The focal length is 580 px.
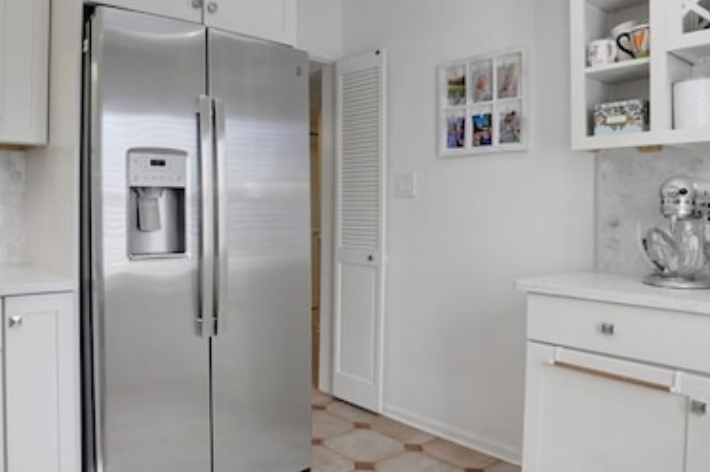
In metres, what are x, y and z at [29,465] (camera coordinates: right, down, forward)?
(-1.10, 0.78, 1.83)

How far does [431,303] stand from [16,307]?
2128 millimetres

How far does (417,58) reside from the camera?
3.29 m

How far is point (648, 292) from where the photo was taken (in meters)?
2.02

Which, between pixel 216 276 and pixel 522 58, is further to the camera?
pixel 522 58

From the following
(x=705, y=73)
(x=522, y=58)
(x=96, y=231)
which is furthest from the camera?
(x=522, y=58)

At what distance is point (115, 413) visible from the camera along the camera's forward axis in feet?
6.26

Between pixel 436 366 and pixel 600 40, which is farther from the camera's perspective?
pixel 436 366

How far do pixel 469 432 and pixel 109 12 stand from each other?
102 inches

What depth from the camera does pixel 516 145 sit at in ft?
9.53

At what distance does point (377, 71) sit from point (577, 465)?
2.24 m

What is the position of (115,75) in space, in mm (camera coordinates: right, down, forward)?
(-822, -552, 1870)

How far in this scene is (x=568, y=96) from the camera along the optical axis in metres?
2.76

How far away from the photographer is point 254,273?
2291 millimetres

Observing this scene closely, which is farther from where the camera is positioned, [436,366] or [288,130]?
[436,366]

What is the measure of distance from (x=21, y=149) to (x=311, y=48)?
1.87 meters

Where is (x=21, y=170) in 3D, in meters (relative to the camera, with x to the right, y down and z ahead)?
(-1.45, -0.29, 2.32)

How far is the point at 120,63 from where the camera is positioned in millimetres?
1881

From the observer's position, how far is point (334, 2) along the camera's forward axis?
144 inches

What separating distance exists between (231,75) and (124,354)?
112 centimetres

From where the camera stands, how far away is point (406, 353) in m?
3.39

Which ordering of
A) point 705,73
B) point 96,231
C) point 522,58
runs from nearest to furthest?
point 96,231, point 705,73, point 522,58

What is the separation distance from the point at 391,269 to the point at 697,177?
1.56 metres
